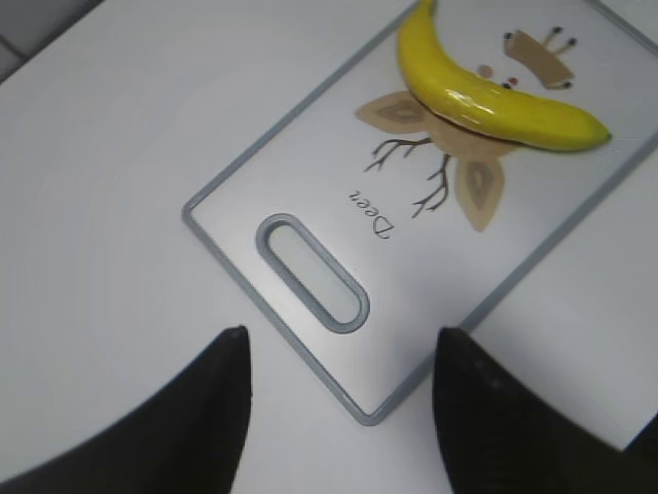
Compared with the fingertips, the banana at pixel (491, 110) sits off to the side by 0.112 meters right.
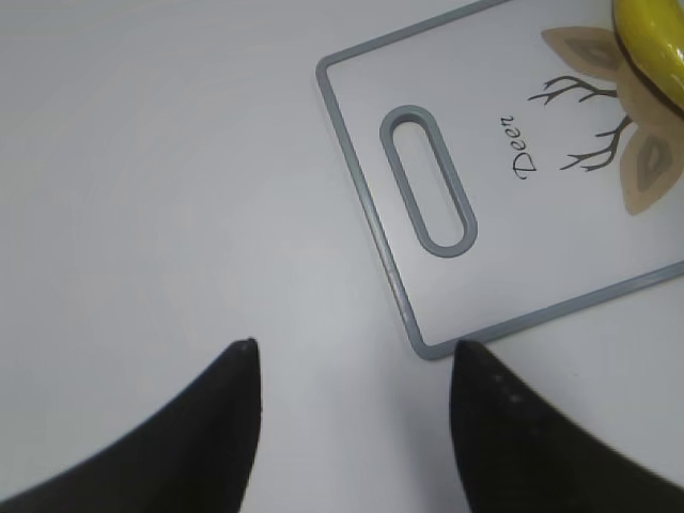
Compared with the fingertips, the banana at pixel (649, 26) sits off to the side by 0.187 meters right.
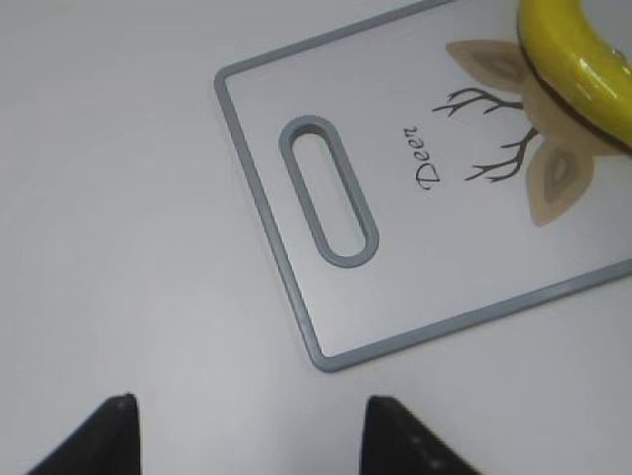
Compared with the fingertips, the banana at pixel (573, 59) sits off to the side by 0.200 meters right.
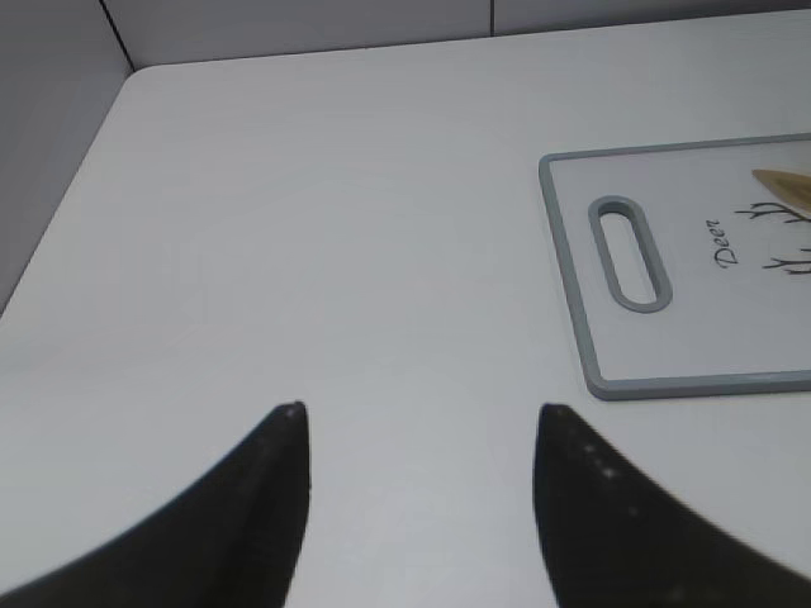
Compared with the fingertips, the cutting board at pixel (719, 240) sits off to the side by 0.215 meters right.
